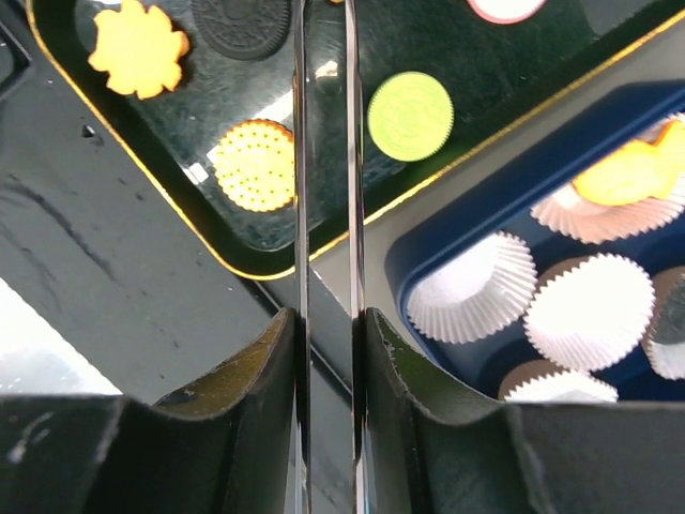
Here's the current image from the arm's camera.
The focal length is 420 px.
Prompt: Which of the spot at (100, 344) and the spot at (183, 93) is at the front, depth-wise?
Response: The spot at (183, 93).

Prompt: Which of the spot at (370, 276) and the cookies near (256, 164) is at the front, depth-wise?
Response: The cookies near (256, 164).

Prompt: Which of the black tray near (162, 130) and the spot at (319, 410) is at the front, depth-wise?
Response: The black tray near (162, 130).

Prompt: Which of the spot at (194, 120) and the spot at (367, 404) is at the front, depth-wise?
Response: The spot at (367, 404).

